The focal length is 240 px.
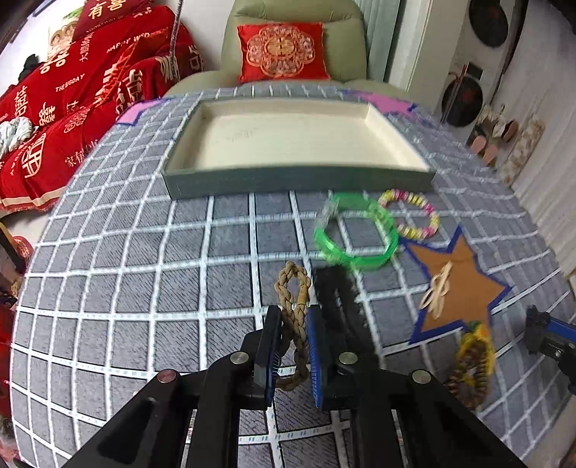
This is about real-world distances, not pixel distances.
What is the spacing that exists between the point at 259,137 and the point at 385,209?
188 mm

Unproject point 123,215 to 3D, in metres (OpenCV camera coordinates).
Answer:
(-0.173, -0.022, 0.206)

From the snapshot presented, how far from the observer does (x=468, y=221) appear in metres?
0.237

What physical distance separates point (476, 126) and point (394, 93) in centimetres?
154.3

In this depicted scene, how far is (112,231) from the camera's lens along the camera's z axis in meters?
0.192

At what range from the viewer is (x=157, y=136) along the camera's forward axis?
31.4 cm

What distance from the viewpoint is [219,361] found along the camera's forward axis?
69mm

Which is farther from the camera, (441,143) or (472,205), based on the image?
(441,143)

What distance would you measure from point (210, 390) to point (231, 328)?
0.096 metres

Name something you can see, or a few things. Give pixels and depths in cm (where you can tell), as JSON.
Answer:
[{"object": "red cushion", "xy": [282, 53], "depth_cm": 84.8}, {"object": "pale gold hair clip", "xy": [438, 290], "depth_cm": 17.2}, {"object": "pink-and-yellow bead bracelet", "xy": [409, 215]}, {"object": "green bangle", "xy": [355, 234]}, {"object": "empty cream-lined tray", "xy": [300, 177], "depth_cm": 22.2}, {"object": "brown star", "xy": [464, 280], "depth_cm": 18.1}]

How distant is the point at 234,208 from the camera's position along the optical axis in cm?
21.8

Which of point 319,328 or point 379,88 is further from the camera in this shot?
point 379,88

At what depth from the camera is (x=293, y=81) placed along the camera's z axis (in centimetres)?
87.7

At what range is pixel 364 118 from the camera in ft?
1.251

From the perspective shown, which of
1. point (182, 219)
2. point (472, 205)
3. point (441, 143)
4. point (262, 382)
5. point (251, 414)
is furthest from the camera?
point (441, 143)

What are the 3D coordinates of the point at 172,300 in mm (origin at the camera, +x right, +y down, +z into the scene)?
(-86, 47, 156)

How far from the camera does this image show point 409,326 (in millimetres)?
153

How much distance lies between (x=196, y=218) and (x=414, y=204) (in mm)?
231
